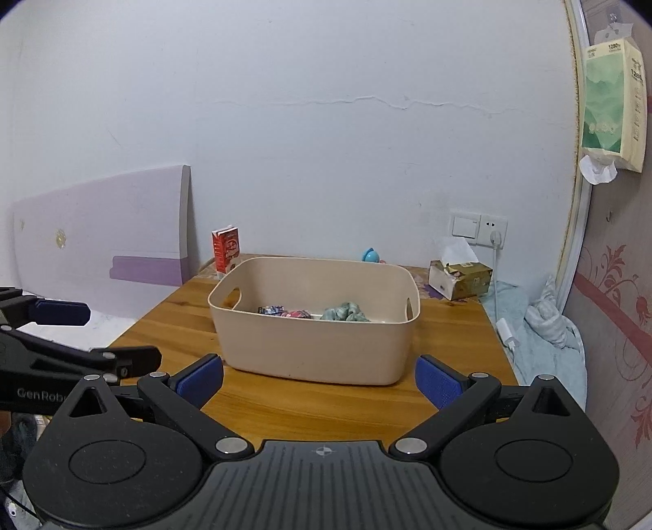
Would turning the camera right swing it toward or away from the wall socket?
Toward
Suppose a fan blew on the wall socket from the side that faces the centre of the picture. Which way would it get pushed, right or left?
Right
